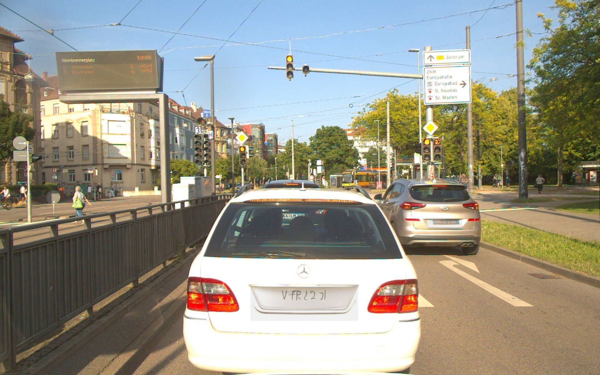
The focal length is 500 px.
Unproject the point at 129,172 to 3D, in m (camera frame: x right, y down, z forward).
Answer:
(-26.17, -1.77, 75.37)

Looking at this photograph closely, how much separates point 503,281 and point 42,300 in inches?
267

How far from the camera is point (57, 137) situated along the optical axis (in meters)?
77.2

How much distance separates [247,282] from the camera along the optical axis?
10.7 feet

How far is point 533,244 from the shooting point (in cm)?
1107

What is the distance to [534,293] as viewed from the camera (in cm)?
721

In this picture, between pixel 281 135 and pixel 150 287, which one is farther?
pixel 281 135

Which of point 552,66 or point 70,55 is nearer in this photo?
point 70,55

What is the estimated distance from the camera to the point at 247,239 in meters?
3.64

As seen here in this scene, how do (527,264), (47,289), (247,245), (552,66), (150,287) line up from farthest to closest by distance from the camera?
(552,66), (527,264), (150,287), (47,289), (247,245)

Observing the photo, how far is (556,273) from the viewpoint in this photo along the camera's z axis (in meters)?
8.92

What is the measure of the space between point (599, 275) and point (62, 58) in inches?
365

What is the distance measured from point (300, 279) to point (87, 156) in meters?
77.8

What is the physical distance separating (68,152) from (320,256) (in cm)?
8115

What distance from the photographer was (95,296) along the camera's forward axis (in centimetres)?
503

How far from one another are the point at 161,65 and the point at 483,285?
6296 mm

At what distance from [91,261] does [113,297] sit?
3.46 ft

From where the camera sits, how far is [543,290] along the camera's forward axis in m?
7.42

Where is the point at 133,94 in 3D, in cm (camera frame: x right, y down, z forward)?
(-287, -144, 847)

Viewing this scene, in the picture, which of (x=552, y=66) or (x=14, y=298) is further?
(x=552, y=66)

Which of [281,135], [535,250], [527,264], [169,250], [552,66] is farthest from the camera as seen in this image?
[281,135]

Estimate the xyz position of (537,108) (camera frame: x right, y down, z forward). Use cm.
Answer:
(1151, -357, 2492)

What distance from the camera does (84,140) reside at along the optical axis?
244 feet
